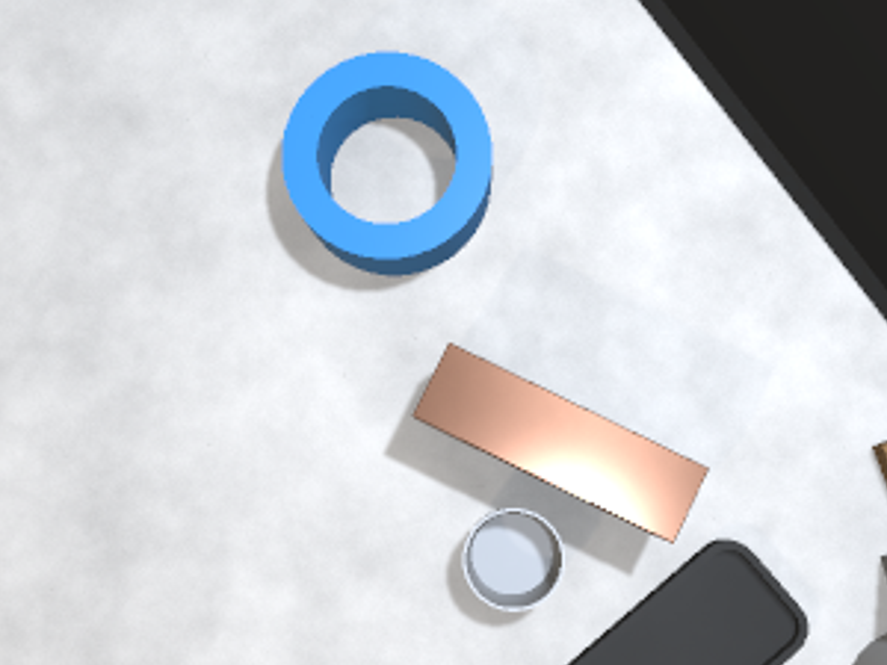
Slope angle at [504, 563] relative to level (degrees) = 0°
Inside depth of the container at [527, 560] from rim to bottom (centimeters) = 3.3 cm
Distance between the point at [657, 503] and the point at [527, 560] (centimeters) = 9.7 cm
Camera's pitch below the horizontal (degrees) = 82°
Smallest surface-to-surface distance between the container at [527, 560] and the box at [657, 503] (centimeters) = 1.8 cm
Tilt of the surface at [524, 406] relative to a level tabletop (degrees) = 0°
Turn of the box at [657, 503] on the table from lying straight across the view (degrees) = 26°
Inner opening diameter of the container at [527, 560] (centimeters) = 5.2 cm
